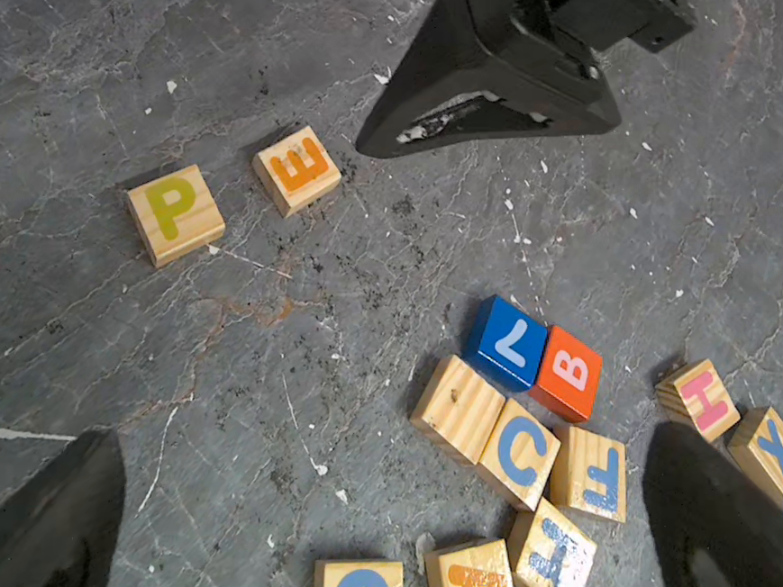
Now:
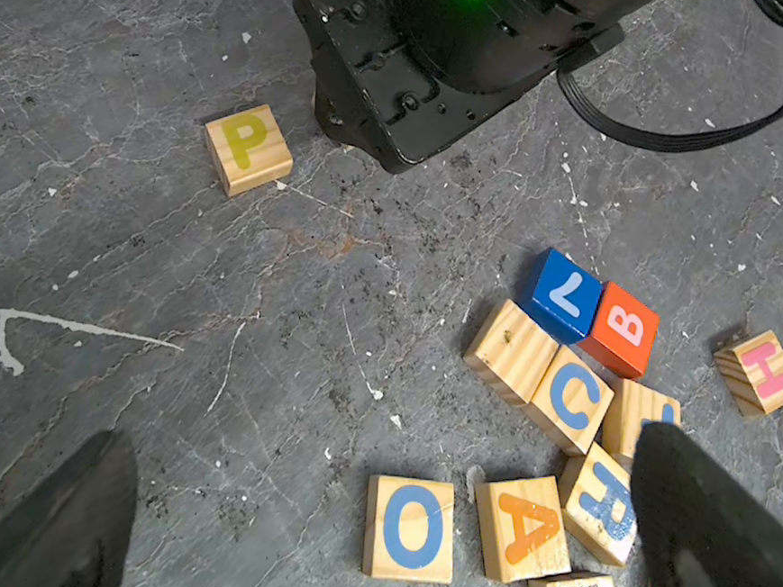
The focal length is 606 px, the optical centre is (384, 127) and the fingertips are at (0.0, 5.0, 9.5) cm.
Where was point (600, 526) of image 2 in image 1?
[550, 585]
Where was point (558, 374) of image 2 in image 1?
[505, 430]
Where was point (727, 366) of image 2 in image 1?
[668, 399]
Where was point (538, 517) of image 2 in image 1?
[488, 585]
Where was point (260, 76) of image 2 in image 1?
[189, 128]
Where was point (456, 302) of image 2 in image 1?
[401, 359]
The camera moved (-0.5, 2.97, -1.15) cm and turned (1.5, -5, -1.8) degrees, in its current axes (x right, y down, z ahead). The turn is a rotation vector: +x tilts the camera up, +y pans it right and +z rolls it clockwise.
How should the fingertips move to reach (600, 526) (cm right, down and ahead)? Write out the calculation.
Match in image 1: (550, 585)
Lens distortion: small
Without the rotation = (550, 585) rotated by (-1.5, 5, 1.8) degrees = (597, 630)
Parallax in y = 630 − 526 = 104 px
Pixels from centre = 630 − 127 = 503 px
Depth = (focal length × move down − pixels from centre × move ahead) / parallax = (606 × 2.97 − 503 × (-1.15)) / 104 = (1799.82 − (-578.45)) / 104 = 2378.27 / 104 = 22.9 cm
Right of the camera ≈ 8.2 cm
Down from the camera ≈ 14.2 cm
Offset = (right, down, depth) − fingertips = (8.2, 14.2, 22.9) − (0.0, 5.0, 9.5) = (8.2, 9.2, 13.4) cm
Between the fingers? no
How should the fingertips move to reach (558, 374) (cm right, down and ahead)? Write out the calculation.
Match in image 1: (505, 430)
Lens distortion: small
Without the rotation = (505, 430) rotated by (-1.5, 5, 1.8) degrees = (553, 461)
Parallax in y = 461 − 374 = 87 px
Pixels from centre = 461 − 127 = 334 px
Depth = (focal length × move down − pixels from centre × move ahead) / parallax = (606 × 2.97 − 334 × (-1.15)) / 87 = (1799.82 − (-384.1)) / 87 = 2183.92 / 87 = 25.1 cm
Right of the camera ≈ 7.2 cm
Down from the camera ≈ 9.6 cm
Offset = (right, down, depth) − fingertips = (7.2, 9.6, 25.1) − (0.0, 5.0, 9.5) = (7.2, 4.6, 15.6) cm
Between the fingers? no
